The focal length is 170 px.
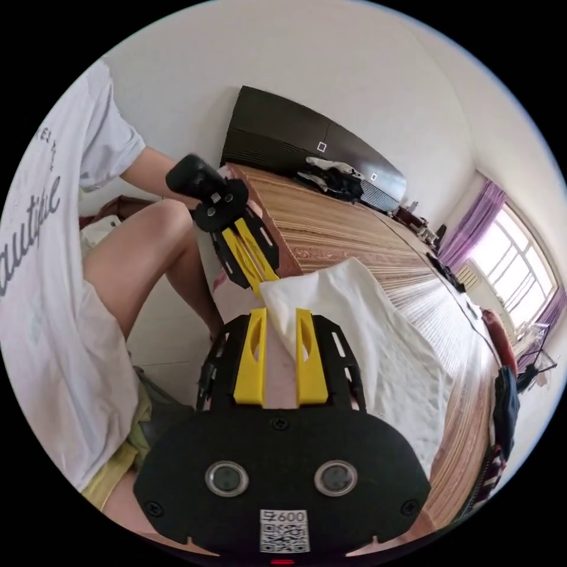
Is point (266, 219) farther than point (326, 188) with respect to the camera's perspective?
No

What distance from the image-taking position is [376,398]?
0.799 feet

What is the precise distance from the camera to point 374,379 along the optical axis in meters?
0.28

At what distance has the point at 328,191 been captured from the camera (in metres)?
1.11

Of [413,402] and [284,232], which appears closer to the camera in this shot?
[413,402]

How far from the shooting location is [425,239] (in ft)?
7.57

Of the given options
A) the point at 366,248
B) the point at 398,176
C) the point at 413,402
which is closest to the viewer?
the point at 413,402

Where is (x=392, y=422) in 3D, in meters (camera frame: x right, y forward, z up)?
(0.204, 0.213, -0.246)

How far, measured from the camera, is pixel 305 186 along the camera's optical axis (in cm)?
112.0

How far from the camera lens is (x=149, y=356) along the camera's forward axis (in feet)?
2.42

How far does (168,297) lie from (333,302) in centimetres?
116.3

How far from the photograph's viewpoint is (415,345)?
375 mm

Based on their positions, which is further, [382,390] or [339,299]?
[339,299]

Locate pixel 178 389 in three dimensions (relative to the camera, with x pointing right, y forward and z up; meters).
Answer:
(-0.566, 0.700, -0.530)

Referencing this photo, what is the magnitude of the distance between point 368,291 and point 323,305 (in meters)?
0.16

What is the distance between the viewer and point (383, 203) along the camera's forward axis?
2.05 meters

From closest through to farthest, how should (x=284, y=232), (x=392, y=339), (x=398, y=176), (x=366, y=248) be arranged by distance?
(x=392, y=339) < (x=284, y=232) < (x=366, y=248) < (x=398, y=176)

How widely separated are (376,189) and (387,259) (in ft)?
6.04

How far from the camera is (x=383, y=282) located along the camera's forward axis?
0.54 metres

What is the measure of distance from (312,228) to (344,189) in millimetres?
821

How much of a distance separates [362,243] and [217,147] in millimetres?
1396

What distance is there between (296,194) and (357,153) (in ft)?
4.41

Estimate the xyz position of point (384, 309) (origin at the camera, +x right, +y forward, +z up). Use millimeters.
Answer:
(268, 393, -48)
